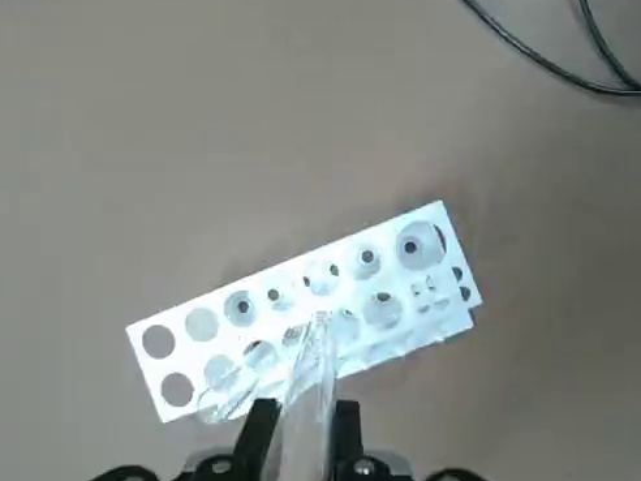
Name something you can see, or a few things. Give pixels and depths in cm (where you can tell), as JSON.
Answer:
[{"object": "white perforated rack", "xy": [305, 305], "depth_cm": 31.7}, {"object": "clear test tube", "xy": [308, 368]}]

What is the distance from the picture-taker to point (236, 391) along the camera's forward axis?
0.321 metres

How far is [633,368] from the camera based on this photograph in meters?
0.379

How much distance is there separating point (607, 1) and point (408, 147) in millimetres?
187

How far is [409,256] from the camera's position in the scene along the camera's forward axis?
0.315 metres

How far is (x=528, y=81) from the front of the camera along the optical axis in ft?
1.293

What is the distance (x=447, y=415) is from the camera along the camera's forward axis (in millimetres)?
397

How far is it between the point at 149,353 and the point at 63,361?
158mm

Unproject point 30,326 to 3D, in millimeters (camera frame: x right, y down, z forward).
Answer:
(-254, 76, 445)

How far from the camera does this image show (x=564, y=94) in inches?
15.37

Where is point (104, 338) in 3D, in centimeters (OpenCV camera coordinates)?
(-18.6, 8.4, 43.5)

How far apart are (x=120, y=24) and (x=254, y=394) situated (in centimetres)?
33.1

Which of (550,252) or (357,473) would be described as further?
(550,252)

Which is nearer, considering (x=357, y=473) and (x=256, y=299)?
(x=357, y=473)

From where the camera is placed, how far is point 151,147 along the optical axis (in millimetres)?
432

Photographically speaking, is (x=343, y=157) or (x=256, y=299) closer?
(x=256, y=299)

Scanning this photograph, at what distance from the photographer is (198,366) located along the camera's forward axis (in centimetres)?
32.6

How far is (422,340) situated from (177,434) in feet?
0.730
